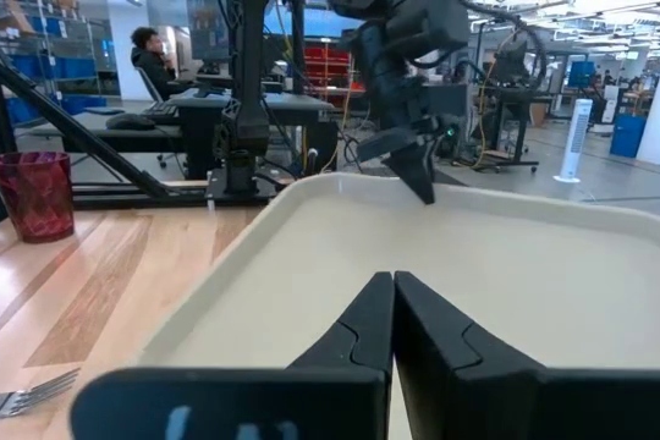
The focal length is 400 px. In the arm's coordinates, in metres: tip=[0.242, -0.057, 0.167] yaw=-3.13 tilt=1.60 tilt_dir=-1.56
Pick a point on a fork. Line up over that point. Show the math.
Fork: at (1, 405)
Going straight down, the gripper lands: below the picture
Gap right in the picture ~ -0.268 m
Gap up in the picture ~ 0.140 m
Picture right, in the arm's axes = (cos(yaw), sin(yaw)) = (cos(-3.13), sin(-3.13)) = (-1.000, -0.012)
Picture up, in the arm's axes = (-sin(yaw), cos(yaw)) = (0.012, -1.000)
Move = gap right * picture right + gap up * picture up = -0.268 * (-1.000, -0.012) + 0.140 * (0.012, -1.000) = (0.270, -0.137) m
Goal = tip + move = (0.242, -0.057) + (0.270, -0.137) = (0.512, -0.194) m
Length of the move = sqrt(0.270**2 + (-0.137)**2) = 0.303 m
Already lined up (within 0.02 m)? 0.303 >= 0.02, so no
